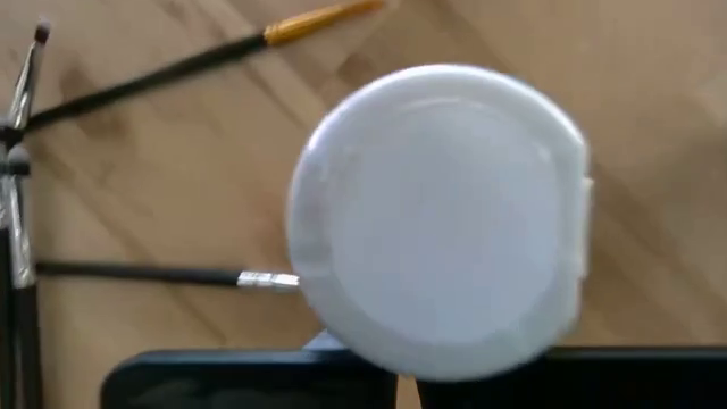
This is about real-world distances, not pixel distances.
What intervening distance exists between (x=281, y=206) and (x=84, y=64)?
0.093 metres

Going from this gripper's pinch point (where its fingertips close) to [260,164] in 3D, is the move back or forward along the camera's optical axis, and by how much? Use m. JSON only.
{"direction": "forward", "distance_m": 0.025}

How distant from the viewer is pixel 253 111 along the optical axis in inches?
5.22

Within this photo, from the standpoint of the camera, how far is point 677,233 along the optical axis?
12.1 cm

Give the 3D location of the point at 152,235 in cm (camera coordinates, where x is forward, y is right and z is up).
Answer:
(14.1, -8.4, -1.2)

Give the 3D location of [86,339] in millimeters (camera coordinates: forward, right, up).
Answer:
(147, -115, -55)

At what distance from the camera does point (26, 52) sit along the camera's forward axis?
140 millimetres

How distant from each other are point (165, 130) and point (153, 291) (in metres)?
0.063

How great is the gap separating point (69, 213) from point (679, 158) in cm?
22.2

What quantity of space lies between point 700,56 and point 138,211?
0.664 ft

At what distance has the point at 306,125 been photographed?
13.1 centimetres

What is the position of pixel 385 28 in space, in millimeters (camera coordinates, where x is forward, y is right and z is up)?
(125, 5, 60)

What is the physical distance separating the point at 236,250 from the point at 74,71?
0.092m

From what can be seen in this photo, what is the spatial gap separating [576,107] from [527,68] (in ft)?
0.068

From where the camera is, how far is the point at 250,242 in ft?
0.449

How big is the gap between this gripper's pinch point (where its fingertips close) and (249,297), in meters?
0.066

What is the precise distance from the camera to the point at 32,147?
142 millimetres

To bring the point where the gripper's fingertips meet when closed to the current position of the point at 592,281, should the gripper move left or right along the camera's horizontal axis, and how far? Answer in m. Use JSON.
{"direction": "right", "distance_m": 0.066}

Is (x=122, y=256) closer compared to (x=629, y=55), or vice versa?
(x=629, y=55)

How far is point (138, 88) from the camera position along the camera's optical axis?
13.6 cm

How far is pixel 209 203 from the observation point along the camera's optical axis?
137 mm

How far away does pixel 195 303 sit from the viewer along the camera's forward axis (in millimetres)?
141

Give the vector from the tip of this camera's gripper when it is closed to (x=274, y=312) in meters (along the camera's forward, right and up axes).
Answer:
(0.029, -0.047, -0.023)

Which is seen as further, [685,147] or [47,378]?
[47,378]
